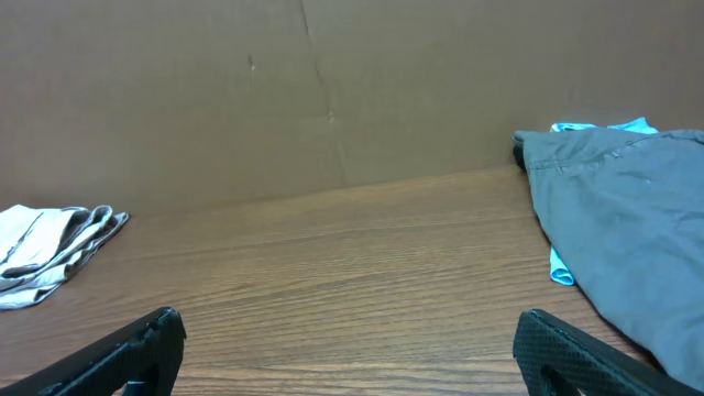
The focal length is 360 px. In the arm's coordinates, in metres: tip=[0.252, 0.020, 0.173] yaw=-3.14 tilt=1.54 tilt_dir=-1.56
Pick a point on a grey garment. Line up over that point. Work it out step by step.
Grey garment: pixel (637, 209)
Going straight down, the gripper lands: below the picture
Offset right in the picture ≈ 0.254 m
Offset up in the picture ≈ 0.234 m
Picture right, in the arm's axes = (cos(yaw), sin(yaw)) = (cos(-3.14), sin(-3.14)) = (-1.000, -0.002)
Picture up, in the arm's axes = (-sin(yaw), cos(yaw)) = (0.002, -1.000)
Move = offset right × picture right + offset up × picture up = 0.254 × (-1.000, -0.002) + 0.234 × (0.002, -1.000) = (-0.254, -0.235) m
New position = tip + move = (0.252, 0.020) + (-0.254, -0.235) = (-0.002, -0.215) m
Length of the move = √((-0.254)² + (-0.235)²) = 0.346 m
Already lined up (within 0.02 m)? 0.346 ≥ 0.02, so no
